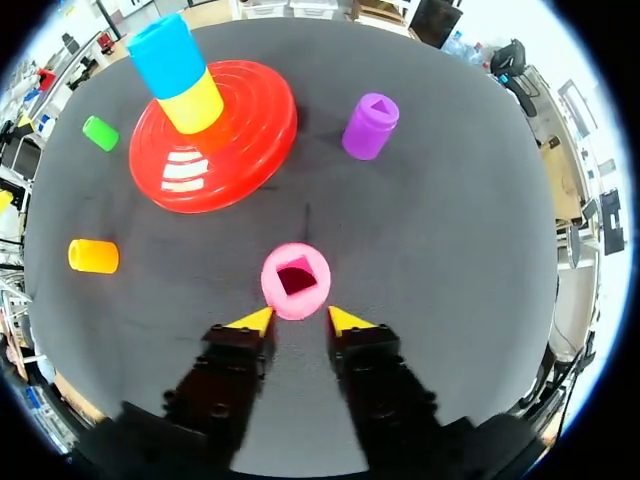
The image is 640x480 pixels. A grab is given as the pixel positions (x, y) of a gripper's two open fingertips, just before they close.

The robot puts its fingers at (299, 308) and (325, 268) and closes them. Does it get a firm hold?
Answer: No

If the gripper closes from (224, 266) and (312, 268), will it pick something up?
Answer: No

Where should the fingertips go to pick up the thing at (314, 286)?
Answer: [[250, 276], [341, 280]]

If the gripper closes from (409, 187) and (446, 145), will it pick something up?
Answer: No

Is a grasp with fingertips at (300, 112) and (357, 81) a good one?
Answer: No

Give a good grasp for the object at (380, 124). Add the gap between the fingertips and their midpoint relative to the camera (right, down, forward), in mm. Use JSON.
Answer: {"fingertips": [[337, 117], [395, 148]], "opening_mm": 53, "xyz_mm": [47, -82, 151]}

